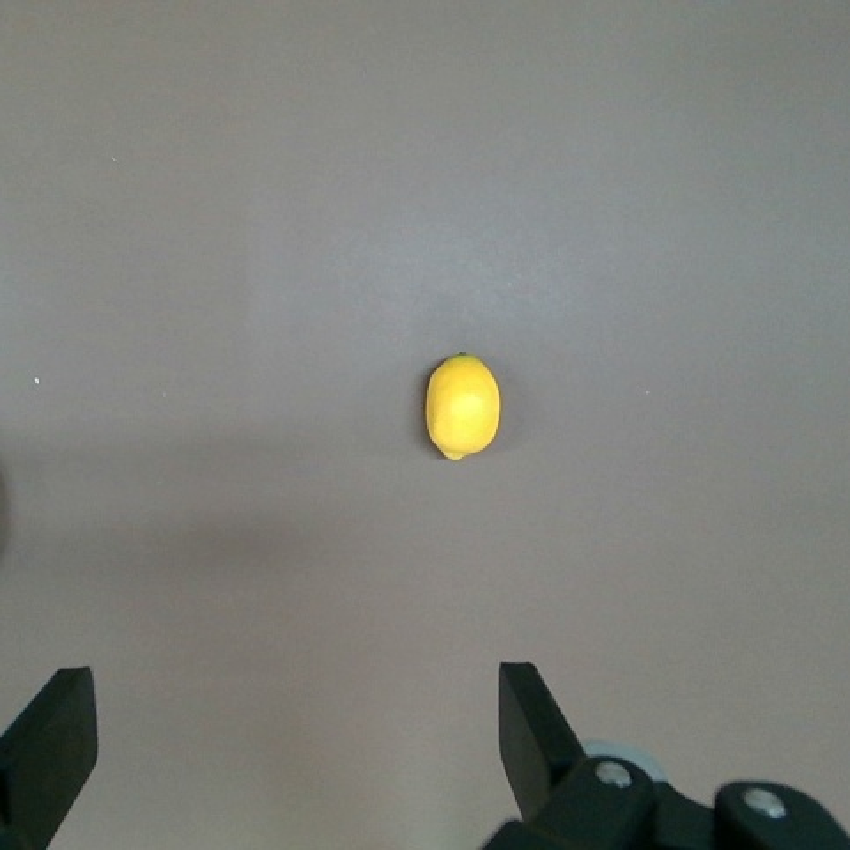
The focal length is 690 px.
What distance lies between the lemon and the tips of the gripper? 42.7 cm.
